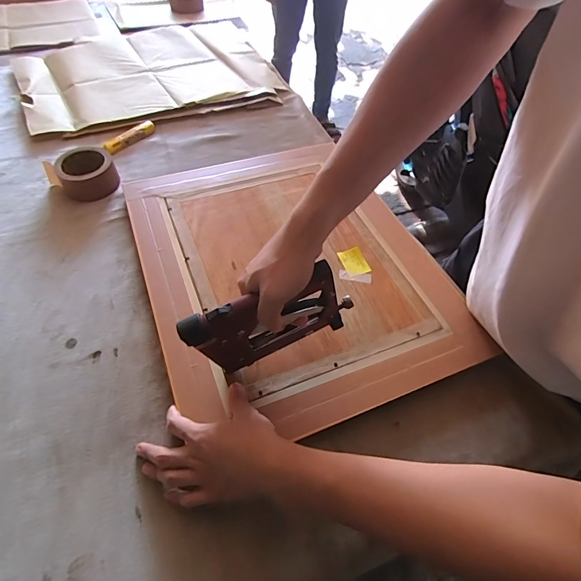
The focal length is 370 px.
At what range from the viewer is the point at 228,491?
0.372 m

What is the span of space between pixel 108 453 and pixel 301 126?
753 millimetres

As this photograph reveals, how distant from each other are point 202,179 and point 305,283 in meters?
0.427

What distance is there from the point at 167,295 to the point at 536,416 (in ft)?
1.674

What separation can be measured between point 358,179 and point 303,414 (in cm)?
27.3

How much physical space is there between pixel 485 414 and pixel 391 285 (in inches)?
8.27

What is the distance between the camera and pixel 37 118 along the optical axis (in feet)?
2.613

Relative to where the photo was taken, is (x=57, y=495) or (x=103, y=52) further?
(x=103, y=52)

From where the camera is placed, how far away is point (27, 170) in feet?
2.390

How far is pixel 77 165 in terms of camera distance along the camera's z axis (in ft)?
2.267

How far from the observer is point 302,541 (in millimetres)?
379

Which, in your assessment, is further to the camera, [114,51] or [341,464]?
[114,51]

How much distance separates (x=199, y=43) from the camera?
3.428 feet

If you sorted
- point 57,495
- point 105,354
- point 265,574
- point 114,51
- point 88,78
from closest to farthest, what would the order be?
point 265,574 < point 57,495 < point 105,354 < point 88,78 < point 114,51

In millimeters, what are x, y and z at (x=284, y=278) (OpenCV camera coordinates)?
(-6, -11, 342)

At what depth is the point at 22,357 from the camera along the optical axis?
0.493 m

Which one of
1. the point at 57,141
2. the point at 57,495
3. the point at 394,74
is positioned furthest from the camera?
the point at 57,141

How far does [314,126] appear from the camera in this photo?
0.868 m

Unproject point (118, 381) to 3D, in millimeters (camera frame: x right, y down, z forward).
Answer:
(-219, 116, 476)

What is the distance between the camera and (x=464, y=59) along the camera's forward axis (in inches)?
12.22

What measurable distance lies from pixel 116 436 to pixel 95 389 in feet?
0.231

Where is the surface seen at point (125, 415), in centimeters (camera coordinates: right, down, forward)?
(-20.0, 15.1, 45.2)
